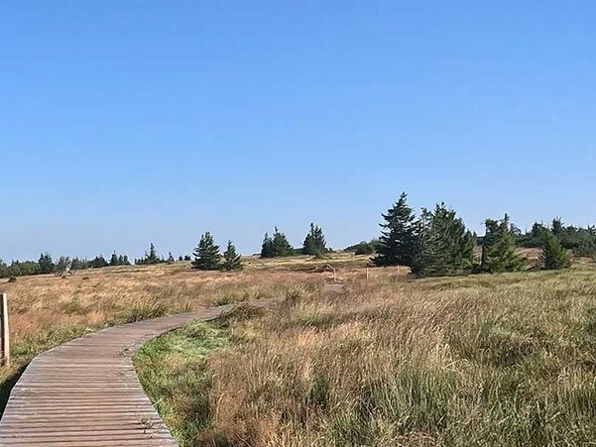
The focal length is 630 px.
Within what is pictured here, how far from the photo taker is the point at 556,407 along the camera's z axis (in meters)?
8.38

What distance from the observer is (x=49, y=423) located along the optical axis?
839 centimetres

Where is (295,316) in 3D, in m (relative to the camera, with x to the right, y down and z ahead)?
(-0.28, 2.78, 19.13)

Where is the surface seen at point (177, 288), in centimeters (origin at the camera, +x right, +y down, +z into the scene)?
(-694, 373, 3462)

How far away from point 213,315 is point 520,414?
16593 millimetres

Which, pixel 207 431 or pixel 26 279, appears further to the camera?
pixel 26 279

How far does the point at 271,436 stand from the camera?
7311 millimetres

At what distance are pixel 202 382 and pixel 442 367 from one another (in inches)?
164

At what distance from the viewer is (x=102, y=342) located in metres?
16.1

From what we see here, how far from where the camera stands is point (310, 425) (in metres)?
7.97

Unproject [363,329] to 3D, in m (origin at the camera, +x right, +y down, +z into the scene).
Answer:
(1.24, 2.31, 14.39)

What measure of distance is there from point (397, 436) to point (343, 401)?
1.73 m

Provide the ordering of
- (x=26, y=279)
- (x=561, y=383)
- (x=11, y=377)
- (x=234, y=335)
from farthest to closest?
(x=26, y=279), (x=234, y=335), (x=11, y=377), (x=561, y=383)

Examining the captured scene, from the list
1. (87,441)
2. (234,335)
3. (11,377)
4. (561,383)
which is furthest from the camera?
(234,335)

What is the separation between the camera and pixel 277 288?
119 ft

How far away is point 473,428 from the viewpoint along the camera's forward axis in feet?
24.3

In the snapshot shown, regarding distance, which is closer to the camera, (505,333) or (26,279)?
(505,333)

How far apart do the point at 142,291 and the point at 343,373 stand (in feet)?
80.5

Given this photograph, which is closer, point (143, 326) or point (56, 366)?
point (56, 366)

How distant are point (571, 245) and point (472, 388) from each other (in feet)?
250

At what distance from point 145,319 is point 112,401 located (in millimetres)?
13311

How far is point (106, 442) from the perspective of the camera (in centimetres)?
764

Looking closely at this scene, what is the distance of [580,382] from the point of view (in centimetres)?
930
